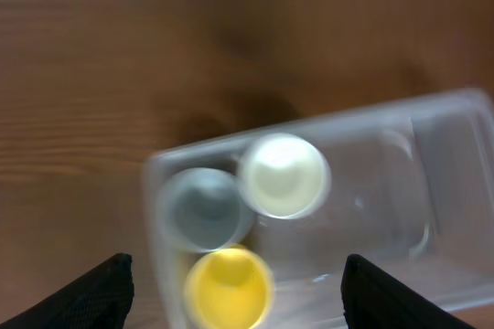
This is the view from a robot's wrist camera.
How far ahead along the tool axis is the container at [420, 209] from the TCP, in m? 0.237 m
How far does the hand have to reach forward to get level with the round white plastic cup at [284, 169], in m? 0.182 m
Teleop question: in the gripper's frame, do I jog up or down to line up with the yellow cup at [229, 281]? Down
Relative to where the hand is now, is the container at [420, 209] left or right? Right
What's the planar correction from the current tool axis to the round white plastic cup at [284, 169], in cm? 4.9 cm to the right and 5.7 cm down
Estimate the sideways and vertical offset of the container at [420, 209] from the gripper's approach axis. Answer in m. 0.234 m to the right and 0.141 m down
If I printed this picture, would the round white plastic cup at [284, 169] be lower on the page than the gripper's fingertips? No
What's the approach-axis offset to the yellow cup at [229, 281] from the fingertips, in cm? 15.2 cm
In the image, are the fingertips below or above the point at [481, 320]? Above
